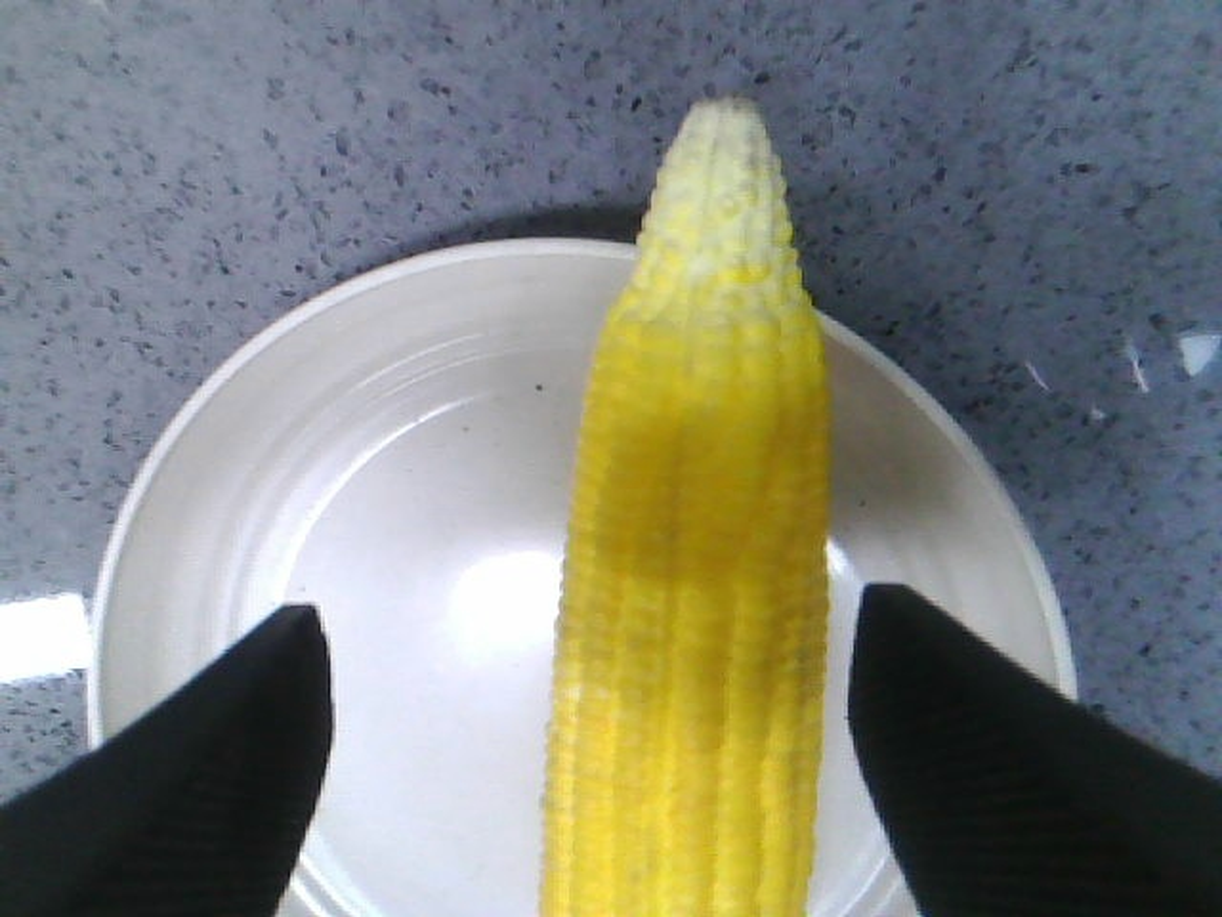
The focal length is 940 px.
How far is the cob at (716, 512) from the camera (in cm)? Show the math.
Actual size ≈ 4.1 cm
Opposite edges: (572, 504), (827, 519)
Apparent size = √((827 − 572)² + (519 − 504)²) = 255 px
Distance = focal length × actual size ÷ apparent size = 940 × 4.1 ÷ 255 = 15.1 cm
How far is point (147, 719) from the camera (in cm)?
9.0
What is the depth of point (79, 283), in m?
0.215
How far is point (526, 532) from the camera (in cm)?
20.3
